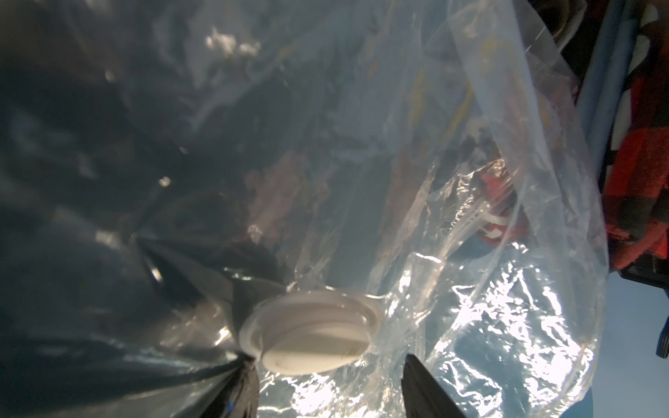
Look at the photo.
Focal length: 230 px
which is nearer, the spot at (74, 54) or the spot at (243, 322)
Answer:
The spot at (74, 54).
Determine the distance from the spot at (210, 325) to the spot at (98, 208). Measure in meters.
Answer:
0.044 metres.
Say the depth of the spot at (288, 126). Measure in meters.
Answer:
0.067 metres.
